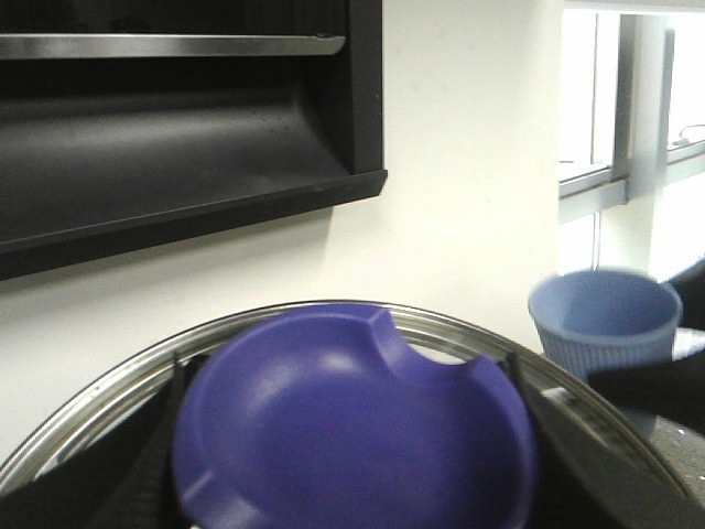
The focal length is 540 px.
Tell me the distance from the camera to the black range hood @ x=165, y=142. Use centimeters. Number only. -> 36.4
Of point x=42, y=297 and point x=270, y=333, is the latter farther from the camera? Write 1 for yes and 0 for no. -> 0
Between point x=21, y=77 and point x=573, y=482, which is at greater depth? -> point x=21, y=77
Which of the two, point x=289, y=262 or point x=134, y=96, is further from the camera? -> point x=289, y=262
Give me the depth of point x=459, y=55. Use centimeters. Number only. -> 56.8
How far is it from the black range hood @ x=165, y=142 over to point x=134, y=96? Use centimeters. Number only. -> 3.5
